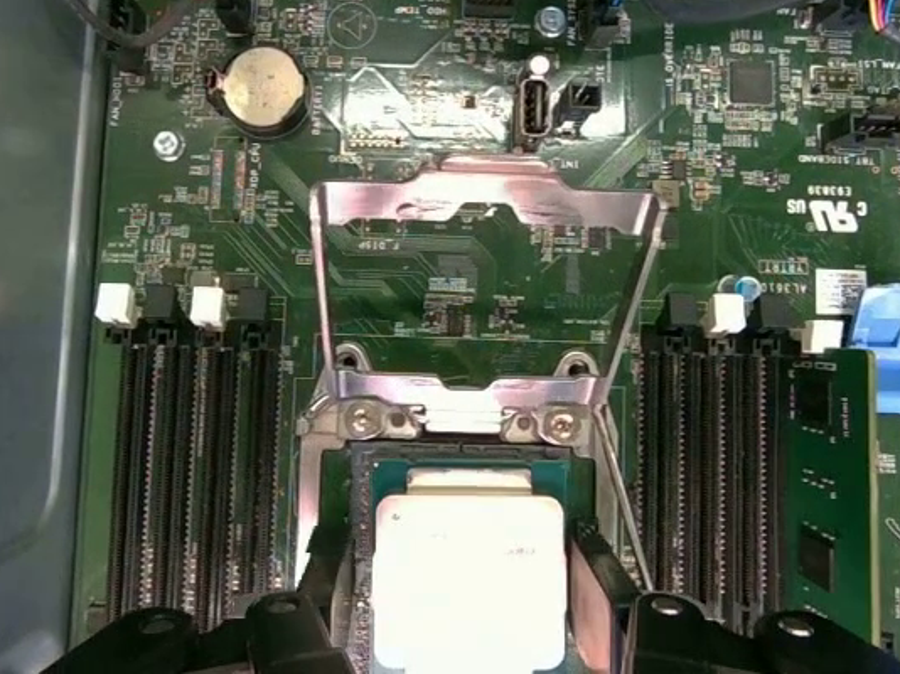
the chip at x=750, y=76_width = 1.2cm
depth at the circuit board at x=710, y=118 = 16.9cm
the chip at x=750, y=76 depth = 17.0cm
